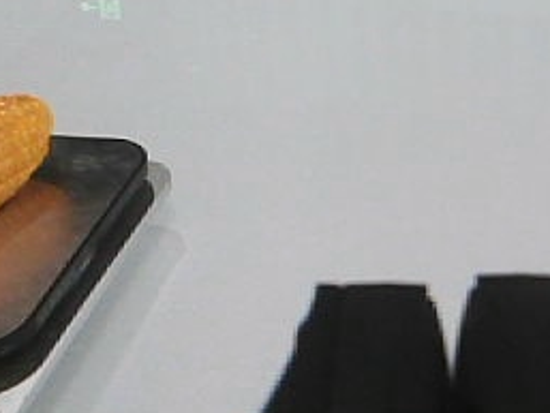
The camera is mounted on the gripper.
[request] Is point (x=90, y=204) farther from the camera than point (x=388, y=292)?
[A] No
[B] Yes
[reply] B
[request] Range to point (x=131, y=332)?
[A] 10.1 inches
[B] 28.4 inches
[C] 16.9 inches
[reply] C
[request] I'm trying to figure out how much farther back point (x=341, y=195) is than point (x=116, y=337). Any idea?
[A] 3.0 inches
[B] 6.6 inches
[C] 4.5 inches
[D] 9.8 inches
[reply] A
